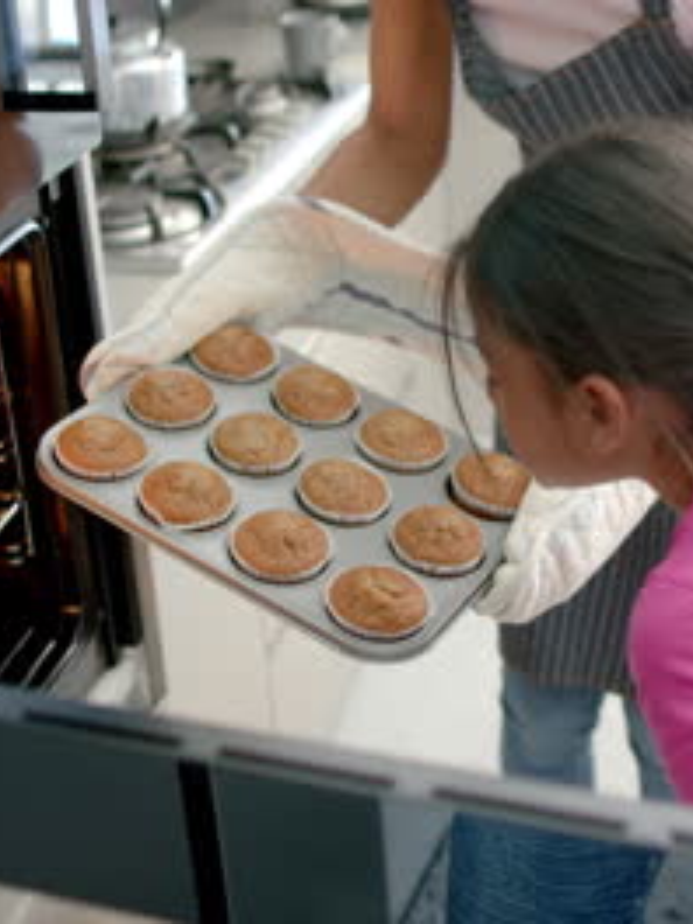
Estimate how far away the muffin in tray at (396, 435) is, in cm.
142.1
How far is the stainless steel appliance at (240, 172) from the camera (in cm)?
204.5
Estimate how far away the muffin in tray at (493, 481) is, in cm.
137.8
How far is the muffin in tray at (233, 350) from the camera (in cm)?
145.9
